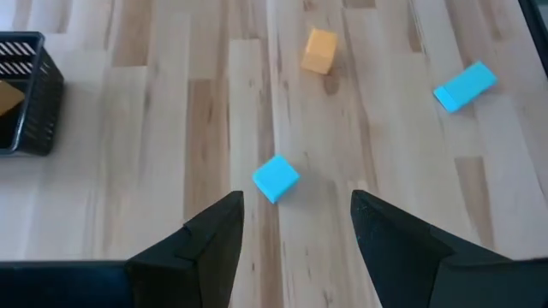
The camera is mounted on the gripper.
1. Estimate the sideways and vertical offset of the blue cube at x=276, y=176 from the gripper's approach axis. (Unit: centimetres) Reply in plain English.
Go 1.0 cm left and 4.3 cm down.
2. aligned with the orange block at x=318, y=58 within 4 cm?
no
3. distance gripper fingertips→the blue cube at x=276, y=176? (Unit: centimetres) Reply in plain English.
It measures 13.2 cm.
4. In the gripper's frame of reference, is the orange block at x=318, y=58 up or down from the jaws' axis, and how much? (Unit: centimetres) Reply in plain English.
You'd move 5.3 cm up.
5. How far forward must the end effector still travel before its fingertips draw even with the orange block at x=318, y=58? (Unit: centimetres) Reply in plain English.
It's 20.1 cm.
